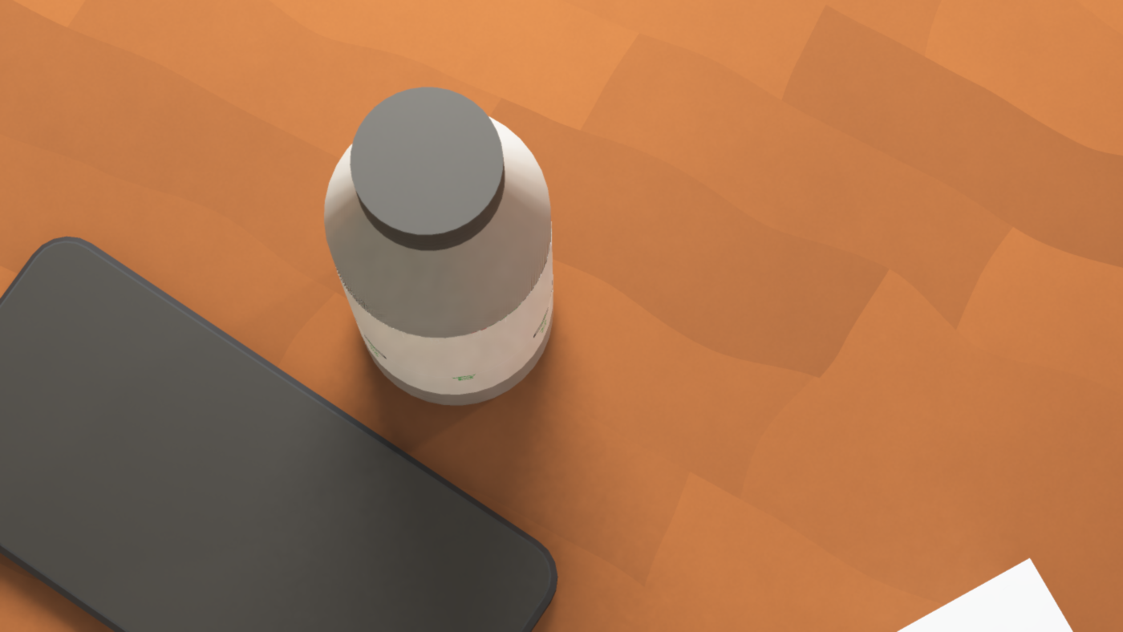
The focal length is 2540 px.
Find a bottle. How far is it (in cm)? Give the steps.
Position in the image: (443, 246)
Edges: (340, 280), (550, 210)
Apparent size = √((550 - 340)² + (280 - 210)²) = 221 px
True size ≈ 4.6 cm
Distance = focal length · true size / apparent size = 2540 · 4.6 / 221 = 52.9 cm
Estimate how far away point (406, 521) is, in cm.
60.9
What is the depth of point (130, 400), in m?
0.615
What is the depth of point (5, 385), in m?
0.616
